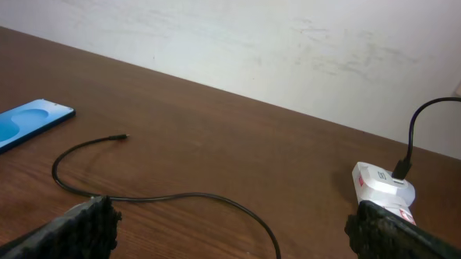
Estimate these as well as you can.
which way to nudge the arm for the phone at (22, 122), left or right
left
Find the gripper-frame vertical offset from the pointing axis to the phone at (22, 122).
down: 8.8 cm
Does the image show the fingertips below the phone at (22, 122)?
yes
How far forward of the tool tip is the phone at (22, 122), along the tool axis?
about 25.9 cm
